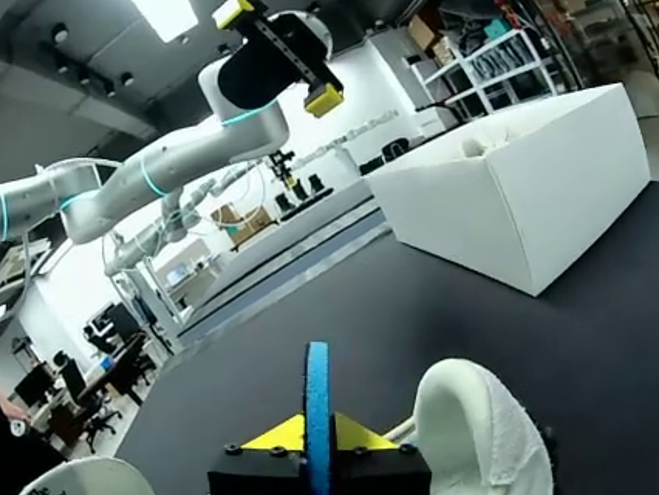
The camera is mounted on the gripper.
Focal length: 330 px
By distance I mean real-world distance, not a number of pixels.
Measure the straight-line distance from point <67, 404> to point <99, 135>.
12.6 feet.
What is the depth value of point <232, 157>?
1.6 feet.
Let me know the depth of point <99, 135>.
12.3 feet.
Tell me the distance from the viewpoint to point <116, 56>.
8.2 feet.
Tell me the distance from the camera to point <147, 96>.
12.3 feet.
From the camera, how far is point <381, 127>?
14.4 feet.
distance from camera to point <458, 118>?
10.9 feet.
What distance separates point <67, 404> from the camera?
9.5 feet.
